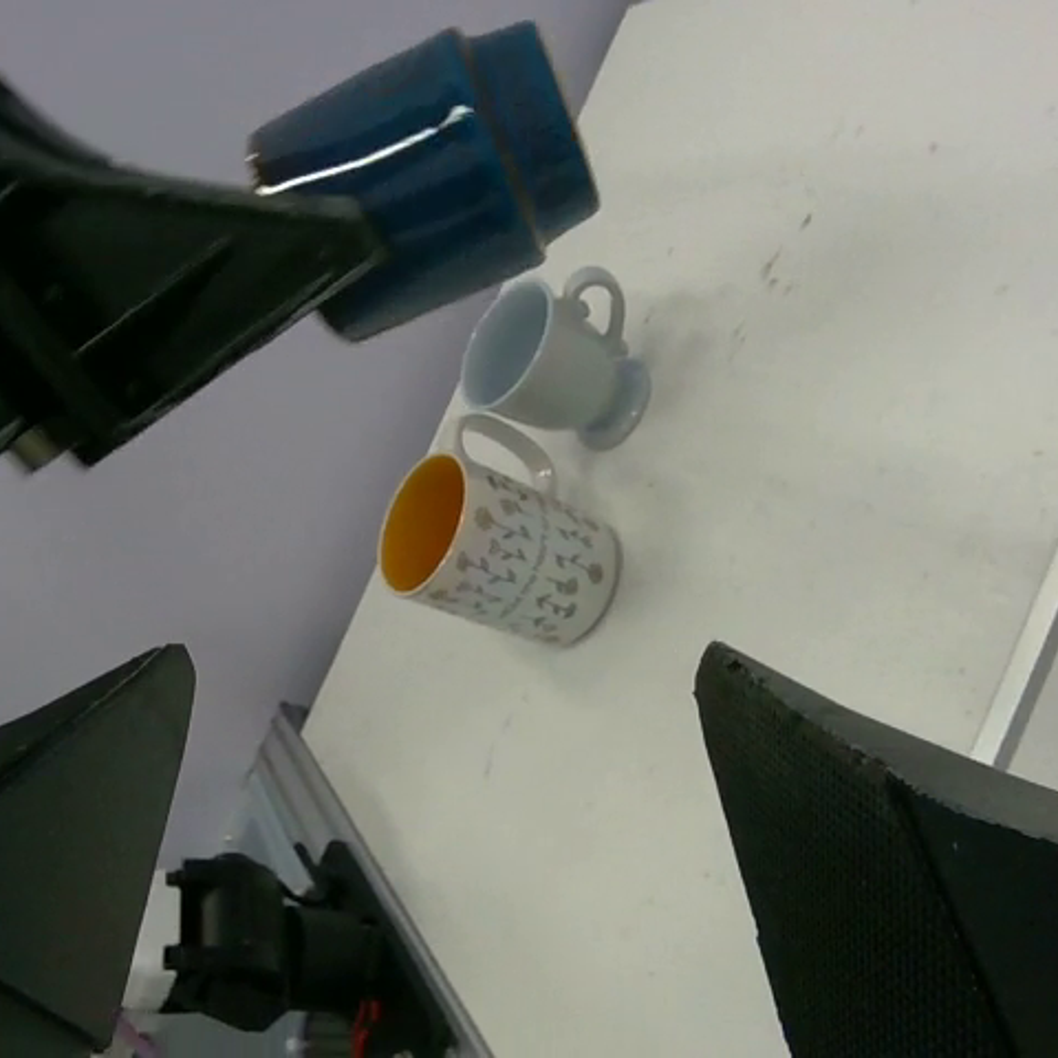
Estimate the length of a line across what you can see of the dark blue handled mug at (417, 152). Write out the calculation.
Physical size: about 6.1 cm
Opposite edges: (376, 67), (483, 287)
Size in pixels = sqrt((483 - 376)^2 + (287 - 67)^2) = 245 px
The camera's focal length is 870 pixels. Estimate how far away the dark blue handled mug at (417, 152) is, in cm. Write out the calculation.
Depth = focal length * physical size / size in pixels = 870 * 6.1 / 245 = 21.7 cm
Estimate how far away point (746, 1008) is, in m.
0.37
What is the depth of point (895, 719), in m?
0.35
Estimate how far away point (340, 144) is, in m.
0.22
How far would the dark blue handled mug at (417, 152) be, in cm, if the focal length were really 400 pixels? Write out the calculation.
Depth = focal length * physical size / size in pixels = 400 * 6.1 / 245 = 10.0 cm
